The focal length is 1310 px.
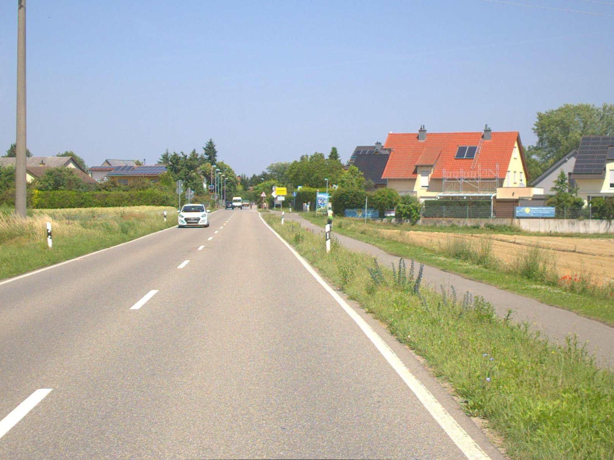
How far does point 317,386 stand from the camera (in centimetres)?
1125

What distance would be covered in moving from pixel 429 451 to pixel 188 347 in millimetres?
5732

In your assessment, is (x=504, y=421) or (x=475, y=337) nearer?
(x=504, y=421)

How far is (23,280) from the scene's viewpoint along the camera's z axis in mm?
25381

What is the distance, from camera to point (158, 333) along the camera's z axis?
595 inches

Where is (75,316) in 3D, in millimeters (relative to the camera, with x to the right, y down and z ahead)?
(-3058, 1129, 17305)

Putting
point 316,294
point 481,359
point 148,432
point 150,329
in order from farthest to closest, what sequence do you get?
point 316,294 → point 150,329 → point 481,359 → point 148,432

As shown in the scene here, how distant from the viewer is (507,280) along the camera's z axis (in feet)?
115

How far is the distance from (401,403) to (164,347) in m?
4.11

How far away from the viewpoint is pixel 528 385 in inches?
425

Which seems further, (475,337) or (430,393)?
(475,337)

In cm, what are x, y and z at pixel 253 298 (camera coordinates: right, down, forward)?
(-85, 109, 2101)

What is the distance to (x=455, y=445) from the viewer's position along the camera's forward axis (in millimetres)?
8560

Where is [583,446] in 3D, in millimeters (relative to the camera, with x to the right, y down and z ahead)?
(1688, 1318, 8078)

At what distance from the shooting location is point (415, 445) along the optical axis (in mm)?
8575

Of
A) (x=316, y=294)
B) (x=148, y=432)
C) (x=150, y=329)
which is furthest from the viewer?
(x=316, y=294)

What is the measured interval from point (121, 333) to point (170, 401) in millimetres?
4965

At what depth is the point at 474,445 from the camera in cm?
859

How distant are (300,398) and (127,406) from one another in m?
1.40

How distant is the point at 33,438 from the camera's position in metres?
8.40

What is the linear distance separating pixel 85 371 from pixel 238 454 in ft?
13.0

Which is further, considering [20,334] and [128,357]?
[20,334]

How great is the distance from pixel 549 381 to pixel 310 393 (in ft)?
7.29
